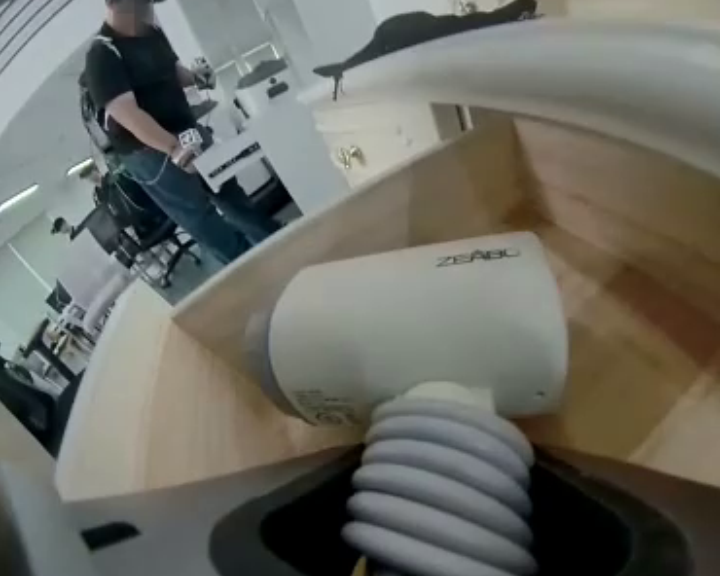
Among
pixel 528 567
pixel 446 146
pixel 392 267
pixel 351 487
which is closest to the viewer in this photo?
pixel 528 567

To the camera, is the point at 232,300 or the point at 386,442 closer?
the point at 386,442

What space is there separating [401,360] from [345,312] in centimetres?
2.5

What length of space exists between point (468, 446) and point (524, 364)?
30mm

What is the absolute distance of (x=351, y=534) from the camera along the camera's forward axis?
0.206ft

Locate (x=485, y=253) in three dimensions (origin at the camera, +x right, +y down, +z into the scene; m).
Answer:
(0.039, -0.011, 0.087)

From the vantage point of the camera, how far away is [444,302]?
0.278ft

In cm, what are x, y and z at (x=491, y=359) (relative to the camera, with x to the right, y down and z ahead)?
(3.8, 2.1, 7.9)

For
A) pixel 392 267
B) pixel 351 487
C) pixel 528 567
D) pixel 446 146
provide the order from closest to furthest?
pixel 528 567 → pixel 351 487 → pixel 392 267 → pixel 446 146

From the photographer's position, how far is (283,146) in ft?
3.80

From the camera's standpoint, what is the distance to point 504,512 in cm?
5.5

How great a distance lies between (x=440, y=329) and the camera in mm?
84

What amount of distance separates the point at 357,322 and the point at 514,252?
56mm

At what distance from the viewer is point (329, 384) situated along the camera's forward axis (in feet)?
0.33

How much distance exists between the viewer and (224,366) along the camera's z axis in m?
0.19

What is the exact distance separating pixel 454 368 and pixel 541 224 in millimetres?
161

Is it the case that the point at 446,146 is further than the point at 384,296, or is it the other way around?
the point at 446,146

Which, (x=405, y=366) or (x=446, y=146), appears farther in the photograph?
(x=446, y=146)

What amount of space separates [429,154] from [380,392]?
14.5 centimetres

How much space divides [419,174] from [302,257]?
8.8cm

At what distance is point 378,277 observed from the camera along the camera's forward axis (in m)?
0.10

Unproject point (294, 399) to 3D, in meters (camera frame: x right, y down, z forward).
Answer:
(-0.026, 0.041, 0.108)

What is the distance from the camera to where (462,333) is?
0.08 metres
